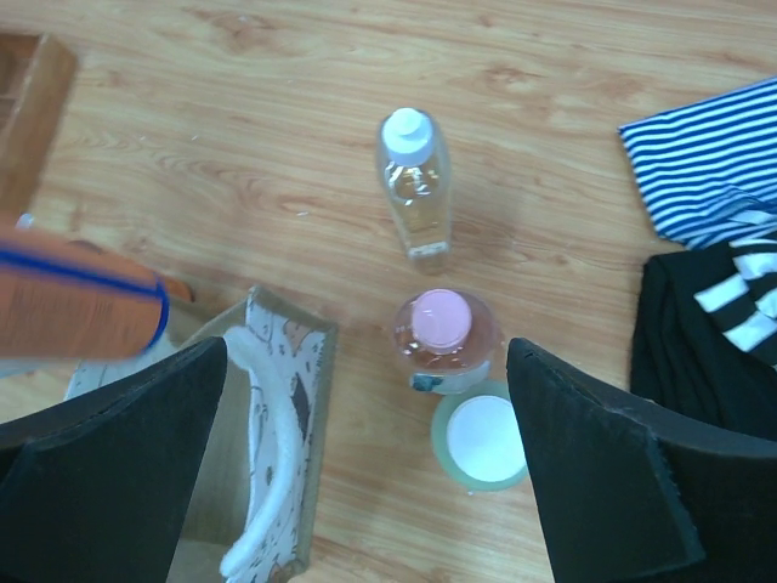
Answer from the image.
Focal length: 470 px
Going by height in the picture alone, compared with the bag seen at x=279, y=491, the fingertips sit higher.
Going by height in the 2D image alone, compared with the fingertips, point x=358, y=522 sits lower.
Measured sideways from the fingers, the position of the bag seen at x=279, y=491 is 2.2 in to the left.
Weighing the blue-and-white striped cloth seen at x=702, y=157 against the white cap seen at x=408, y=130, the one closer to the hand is the white cap.
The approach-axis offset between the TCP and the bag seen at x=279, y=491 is 0.3 in.
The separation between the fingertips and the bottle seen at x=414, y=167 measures 7.2 in.
